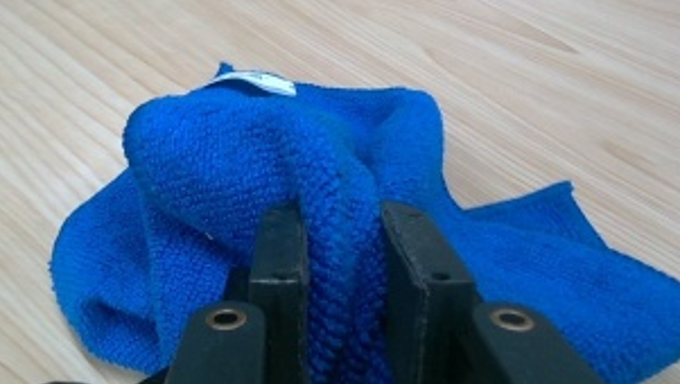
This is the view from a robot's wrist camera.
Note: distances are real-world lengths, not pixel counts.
[INFO] Euclidean pixel column 477, row 233–pixel column 215, row 66: 14.3 centimetres
[INFO] pixel column 509, row 373 vs pixel column 477, row 233 farther: Pixel column 477, row 233
[INFO] depth at pixel column 71, row 294: 13.5 centimetres
[INFO] direct distance pixel column 256, row 62–pixel column 71, row 294: 14.2 centimetres
[INFO] sensor-to-pixel column 405, row 369 distance: 7.8 centimetres
